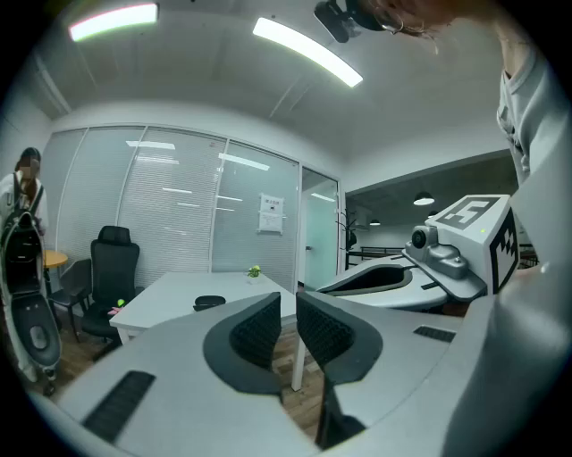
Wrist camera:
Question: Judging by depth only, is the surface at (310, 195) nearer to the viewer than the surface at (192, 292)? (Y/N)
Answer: N

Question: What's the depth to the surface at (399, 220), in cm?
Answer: 275 cm

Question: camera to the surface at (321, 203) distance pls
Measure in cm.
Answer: 239 cm

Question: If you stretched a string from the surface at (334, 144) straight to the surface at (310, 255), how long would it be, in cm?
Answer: 232 cm

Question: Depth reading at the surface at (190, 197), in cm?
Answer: 122 cm

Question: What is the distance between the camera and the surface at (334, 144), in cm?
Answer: 243 cm

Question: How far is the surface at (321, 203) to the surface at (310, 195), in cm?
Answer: 25 cm

